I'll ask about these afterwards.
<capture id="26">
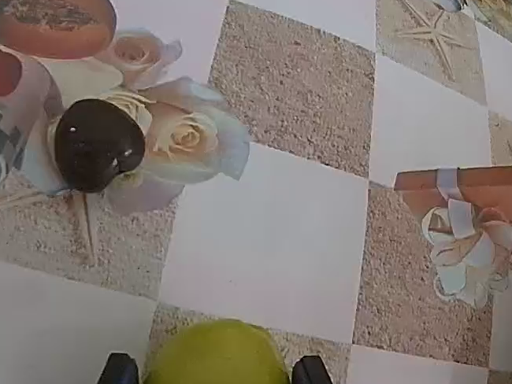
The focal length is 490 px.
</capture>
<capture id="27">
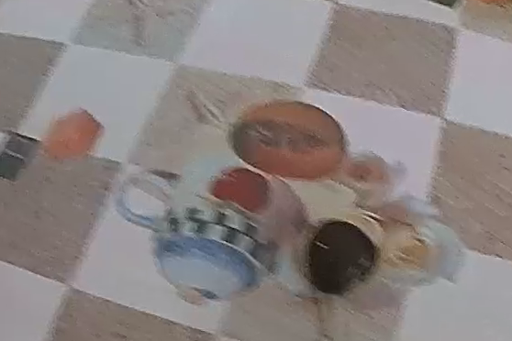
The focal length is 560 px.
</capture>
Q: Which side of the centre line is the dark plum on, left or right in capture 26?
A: left
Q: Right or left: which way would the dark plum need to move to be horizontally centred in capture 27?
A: left
